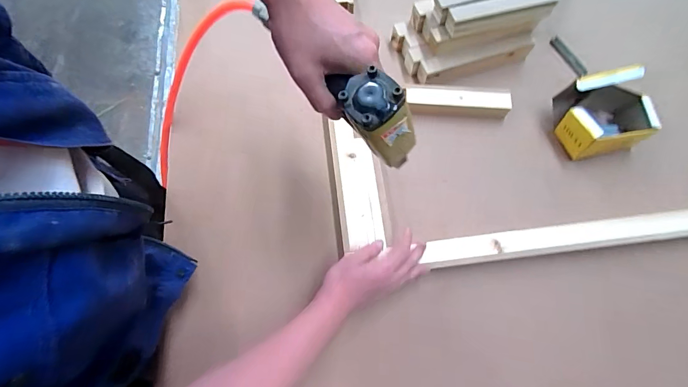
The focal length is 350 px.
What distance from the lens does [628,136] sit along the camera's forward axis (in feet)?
1.86

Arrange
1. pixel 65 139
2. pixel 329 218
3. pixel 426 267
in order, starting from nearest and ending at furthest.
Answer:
pixel 65 139, pixel 426 267, pixel 329 218

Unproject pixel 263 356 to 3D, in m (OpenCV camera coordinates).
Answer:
(-0.080, 0.163, 0.355)

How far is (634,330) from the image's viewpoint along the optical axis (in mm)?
508

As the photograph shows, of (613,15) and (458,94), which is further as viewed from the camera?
(613,15)

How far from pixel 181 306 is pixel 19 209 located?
1.299 ft

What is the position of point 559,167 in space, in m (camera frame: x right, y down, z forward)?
(0.380, -0.046, 0.624)

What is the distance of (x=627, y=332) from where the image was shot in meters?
0.51

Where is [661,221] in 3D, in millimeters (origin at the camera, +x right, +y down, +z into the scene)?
(496, 44, 552)

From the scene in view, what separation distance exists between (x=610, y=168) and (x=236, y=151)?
0.66m

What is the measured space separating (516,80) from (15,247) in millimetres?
716

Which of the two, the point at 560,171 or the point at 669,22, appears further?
the point at 669,22

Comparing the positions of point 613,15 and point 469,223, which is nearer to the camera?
point 469,223

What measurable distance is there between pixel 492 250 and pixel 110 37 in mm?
1967

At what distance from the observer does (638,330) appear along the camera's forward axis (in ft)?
1.66

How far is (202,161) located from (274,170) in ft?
0.43

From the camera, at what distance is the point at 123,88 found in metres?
1.54

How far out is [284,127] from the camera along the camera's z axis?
615mm

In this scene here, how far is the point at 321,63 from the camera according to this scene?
0.997ft

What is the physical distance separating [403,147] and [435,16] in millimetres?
405

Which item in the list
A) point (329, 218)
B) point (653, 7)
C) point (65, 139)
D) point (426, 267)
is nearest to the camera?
point (65, 139)

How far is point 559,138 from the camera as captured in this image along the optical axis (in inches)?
24.48

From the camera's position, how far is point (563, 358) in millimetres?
512
